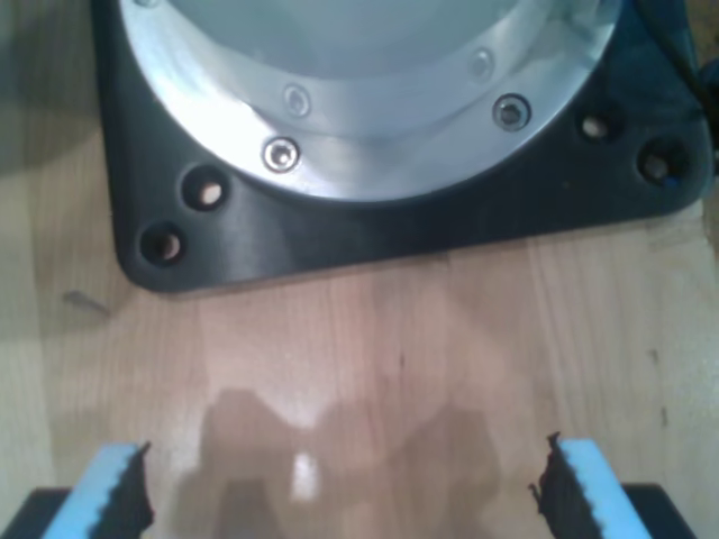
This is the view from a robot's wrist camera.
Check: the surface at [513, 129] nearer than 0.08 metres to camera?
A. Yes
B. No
B.

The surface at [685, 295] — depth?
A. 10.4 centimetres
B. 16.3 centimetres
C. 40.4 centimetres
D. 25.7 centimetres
B.

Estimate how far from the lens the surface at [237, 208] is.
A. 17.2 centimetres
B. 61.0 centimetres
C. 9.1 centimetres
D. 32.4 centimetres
A.

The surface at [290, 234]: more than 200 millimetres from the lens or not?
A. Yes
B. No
B.

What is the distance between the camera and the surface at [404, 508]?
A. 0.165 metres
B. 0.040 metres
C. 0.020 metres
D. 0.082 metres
A.

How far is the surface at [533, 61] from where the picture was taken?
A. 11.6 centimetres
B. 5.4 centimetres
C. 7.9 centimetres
A.

